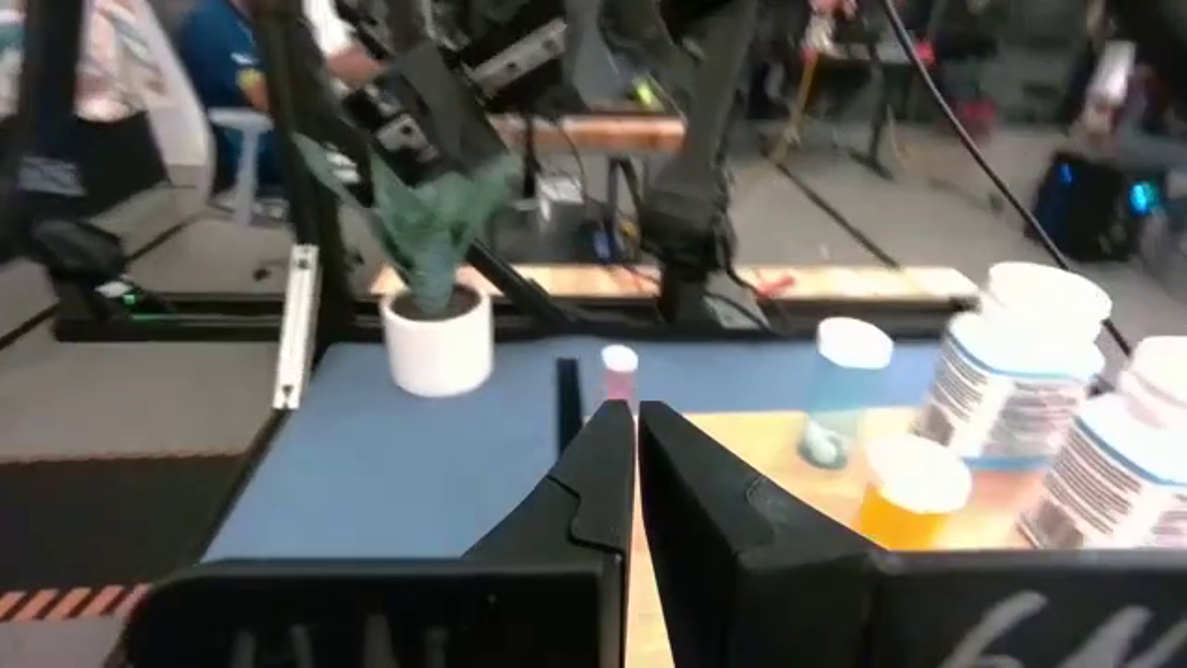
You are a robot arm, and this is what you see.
1. Planning a pinch grasp on the white cap near (855, 344): how wide is it?
Approx. 3.1cm.
